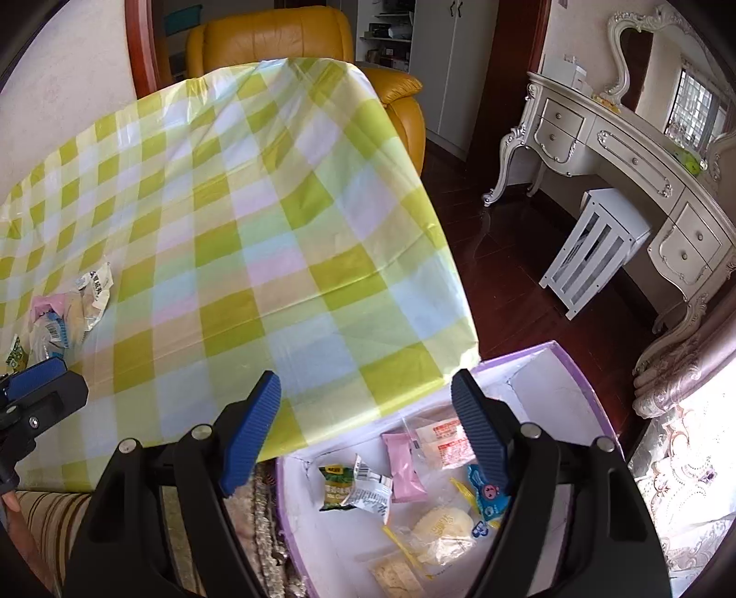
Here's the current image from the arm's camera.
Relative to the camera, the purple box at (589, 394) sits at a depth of 22.4 centimeters.
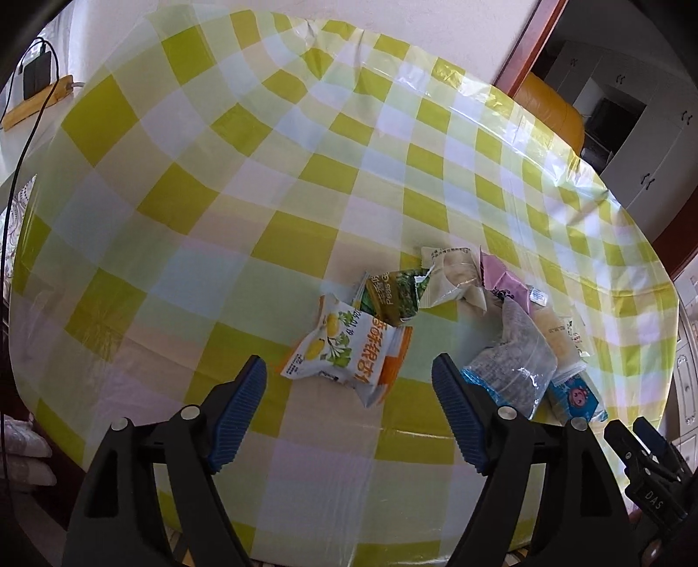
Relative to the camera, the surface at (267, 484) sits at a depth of 11.1 centimeters.
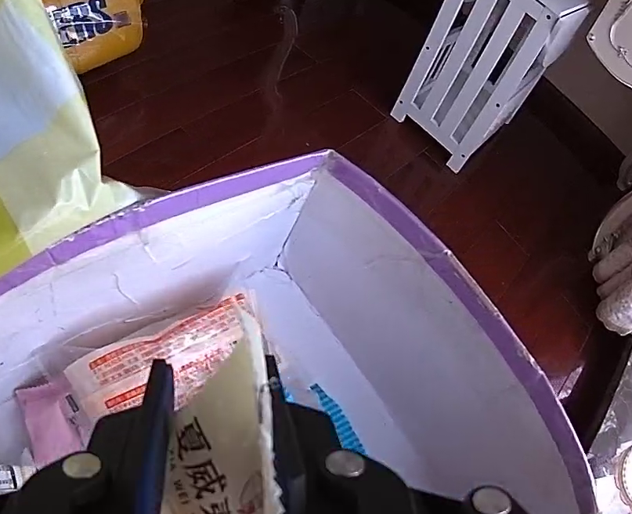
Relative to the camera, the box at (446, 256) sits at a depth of 22.8 centimeters.
